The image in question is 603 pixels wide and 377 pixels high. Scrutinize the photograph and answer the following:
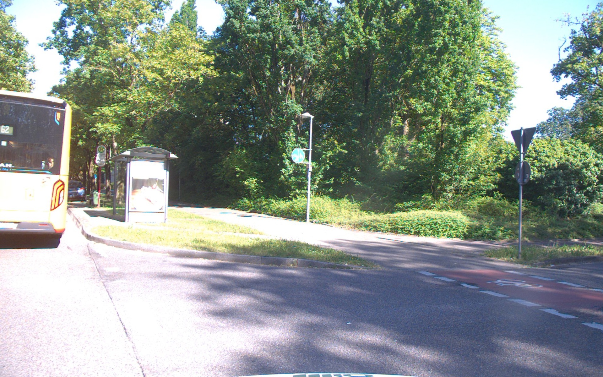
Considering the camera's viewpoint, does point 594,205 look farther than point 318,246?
Yes

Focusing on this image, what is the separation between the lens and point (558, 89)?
86.2 feet

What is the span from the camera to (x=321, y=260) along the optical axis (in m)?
10.7

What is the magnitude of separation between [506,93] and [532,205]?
1121cm

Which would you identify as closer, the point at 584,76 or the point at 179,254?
the point at 179,254

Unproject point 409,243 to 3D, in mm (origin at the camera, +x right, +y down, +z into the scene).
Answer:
(3146, 1694, 15447)

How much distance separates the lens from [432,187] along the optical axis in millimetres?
25391

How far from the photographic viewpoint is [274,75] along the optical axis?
84.9 feet

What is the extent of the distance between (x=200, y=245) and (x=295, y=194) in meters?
14.4

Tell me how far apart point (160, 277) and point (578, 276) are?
8083 mm

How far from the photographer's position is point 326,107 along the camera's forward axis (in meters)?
37.4

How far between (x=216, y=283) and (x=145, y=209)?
463 inches

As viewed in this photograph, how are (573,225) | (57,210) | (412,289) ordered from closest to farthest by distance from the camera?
1. (412,289)
2. (57,210)
3. (573,225)

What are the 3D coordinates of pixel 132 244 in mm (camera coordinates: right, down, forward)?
(-4186, 1348, 12183)

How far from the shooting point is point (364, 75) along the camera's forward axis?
2567cm

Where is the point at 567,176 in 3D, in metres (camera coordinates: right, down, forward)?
(10.94, -0.36, 21.21)

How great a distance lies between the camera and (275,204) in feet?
86.3

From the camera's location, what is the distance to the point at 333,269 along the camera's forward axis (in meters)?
10.1

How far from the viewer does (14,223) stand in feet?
33.8

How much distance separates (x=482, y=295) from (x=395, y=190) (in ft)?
62.7

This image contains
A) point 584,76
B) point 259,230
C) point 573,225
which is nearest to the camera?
point 259,230

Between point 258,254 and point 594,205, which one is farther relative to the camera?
point 594,205

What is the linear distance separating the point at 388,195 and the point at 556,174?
7.85 meters
